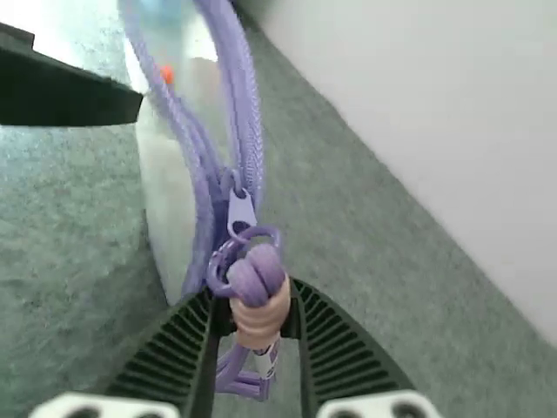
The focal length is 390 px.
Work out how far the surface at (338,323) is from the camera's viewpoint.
About 0.101 metres.
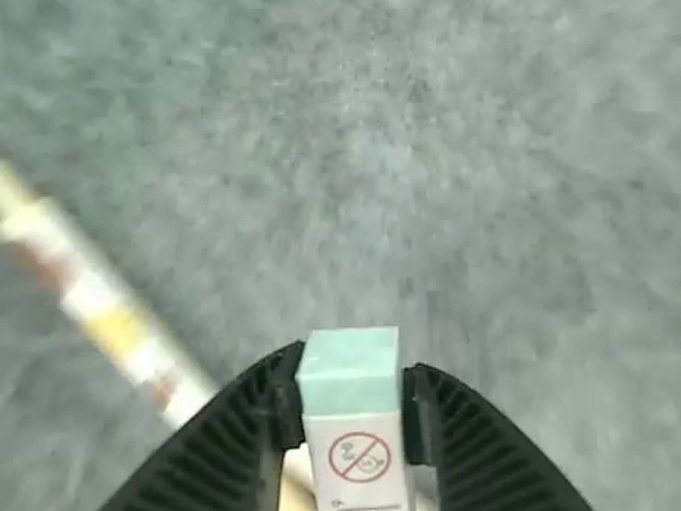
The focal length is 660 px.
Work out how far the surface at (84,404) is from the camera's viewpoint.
About 0.170 metres.
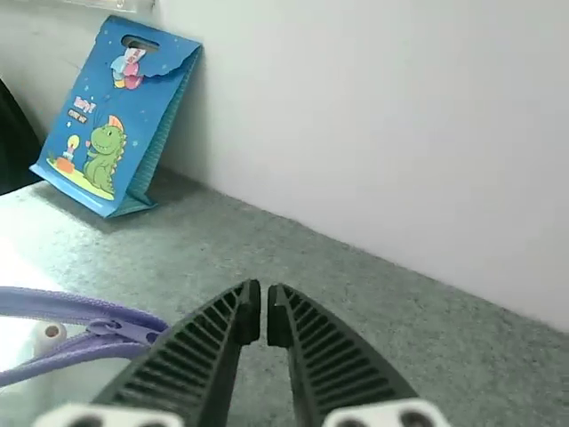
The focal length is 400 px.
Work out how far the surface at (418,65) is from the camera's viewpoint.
About 0.402 metres.
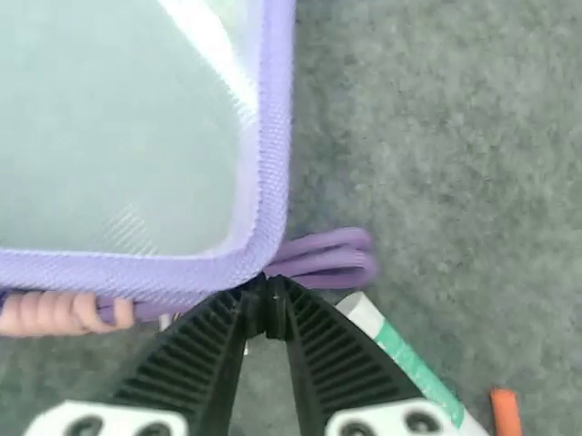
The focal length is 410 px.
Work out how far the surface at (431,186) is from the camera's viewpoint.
About 0.174 metres.
